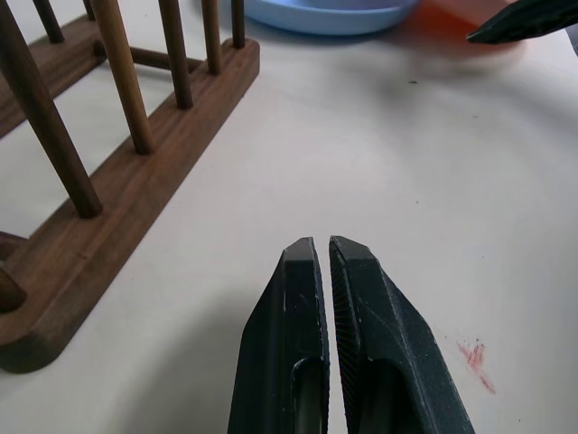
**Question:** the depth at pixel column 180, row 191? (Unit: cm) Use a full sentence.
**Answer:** Relative to the camera, pixel column 180, row 191 sits at a depth of 17.0 centimeters.

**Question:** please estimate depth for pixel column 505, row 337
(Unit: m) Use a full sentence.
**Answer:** In camera coordinates, pixel column 505, row 337 has a depth of 0.131 meters.

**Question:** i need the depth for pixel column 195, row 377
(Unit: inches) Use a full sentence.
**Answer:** Pixel column 195, row 377 lies at roughly 4.5 inches from the camera.

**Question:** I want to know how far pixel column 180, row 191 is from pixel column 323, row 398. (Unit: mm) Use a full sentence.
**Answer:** The direct distance between pixel column 180, row 191 and pixel column 323, row 398 works out to 131 millimeters.

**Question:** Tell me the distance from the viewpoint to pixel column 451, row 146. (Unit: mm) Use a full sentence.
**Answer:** The range from the camera to pixel column 451, row 146 is 206 millimeters.

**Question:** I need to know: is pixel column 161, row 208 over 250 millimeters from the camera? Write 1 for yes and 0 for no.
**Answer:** 0

